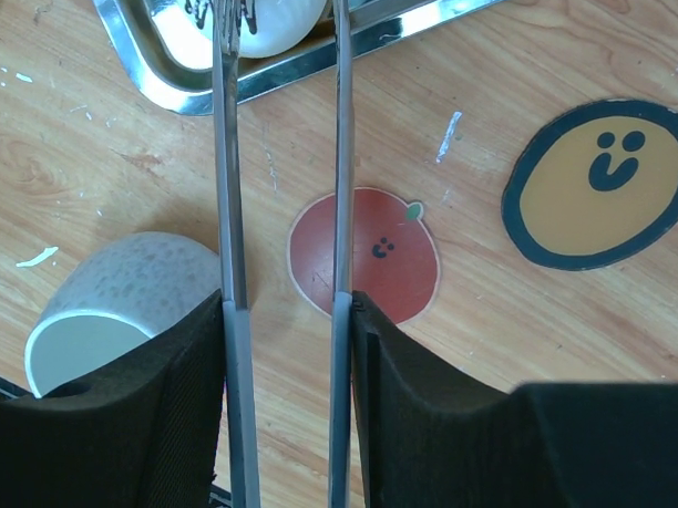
Say the depth of the rectangular stepped steel tray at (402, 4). Give it in millimetres. Just the number.
206
Measure the sideways offset of the rectangular stepped steel tray from the jaws. Give it in millimetres. Just the number. Count left as positive.
-45
